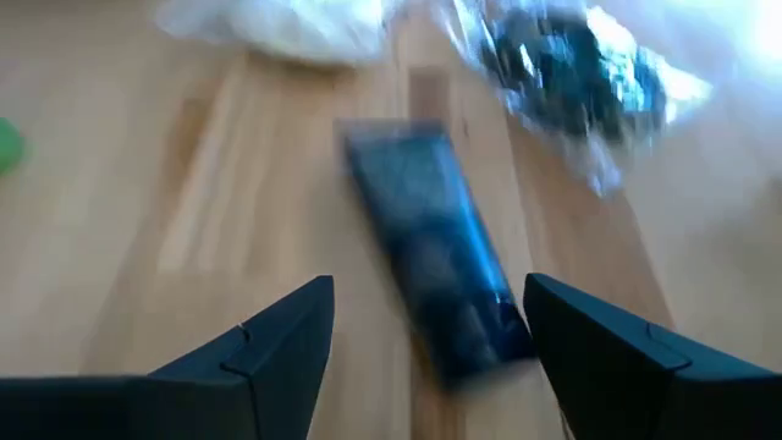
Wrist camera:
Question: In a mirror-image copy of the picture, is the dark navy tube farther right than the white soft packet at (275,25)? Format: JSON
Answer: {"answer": "no"}

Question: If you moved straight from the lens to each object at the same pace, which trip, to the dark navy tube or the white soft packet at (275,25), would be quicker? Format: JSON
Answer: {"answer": "the dark navy tube"}

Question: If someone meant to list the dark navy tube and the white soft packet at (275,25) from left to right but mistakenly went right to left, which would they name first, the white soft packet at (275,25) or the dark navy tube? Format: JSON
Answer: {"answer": "the dark navy tube"}

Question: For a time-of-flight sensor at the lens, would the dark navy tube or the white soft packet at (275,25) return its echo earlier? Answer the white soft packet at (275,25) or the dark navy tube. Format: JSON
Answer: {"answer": "the dark navy tube"}

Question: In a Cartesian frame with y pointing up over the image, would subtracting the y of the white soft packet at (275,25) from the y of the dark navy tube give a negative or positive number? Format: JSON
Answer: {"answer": "negative"}

